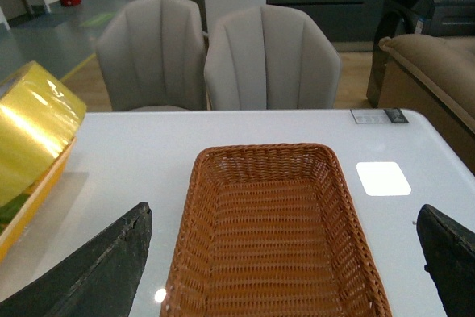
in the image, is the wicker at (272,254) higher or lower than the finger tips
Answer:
lower
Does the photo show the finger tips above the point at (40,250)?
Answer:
yes
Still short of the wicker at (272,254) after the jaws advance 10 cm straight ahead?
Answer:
yes
